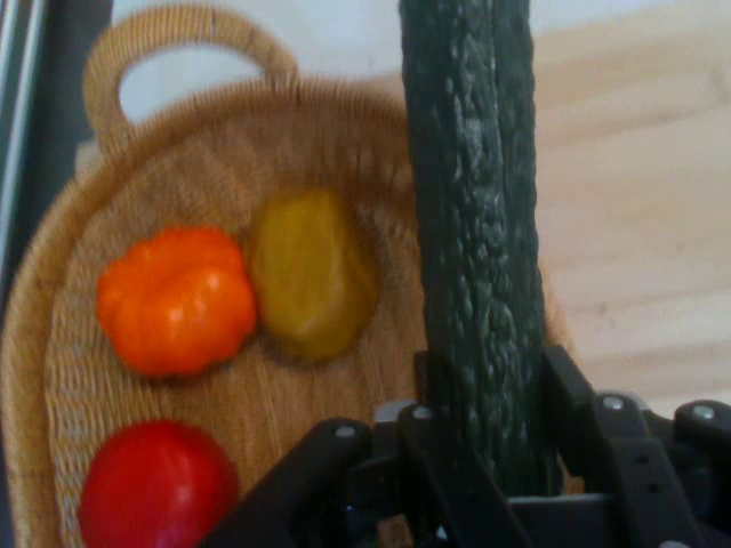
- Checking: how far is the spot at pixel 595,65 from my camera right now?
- 14.7 inches
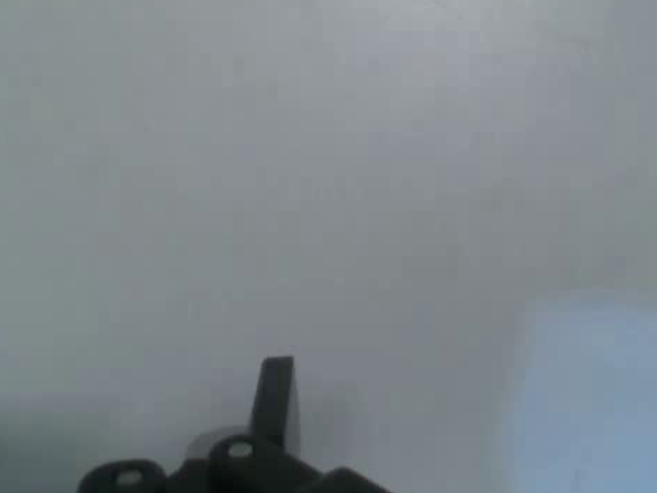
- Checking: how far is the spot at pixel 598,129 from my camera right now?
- 12.8 inches
